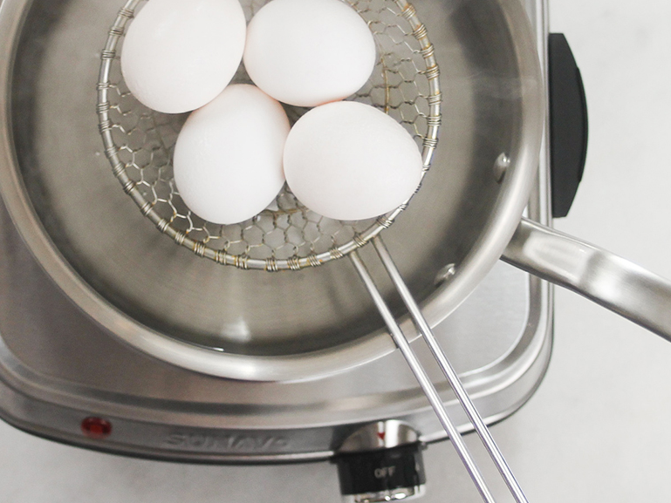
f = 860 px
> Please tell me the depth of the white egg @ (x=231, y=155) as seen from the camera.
33.5 cm.
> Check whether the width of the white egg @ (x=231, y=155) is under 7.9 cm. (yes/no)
Yes.
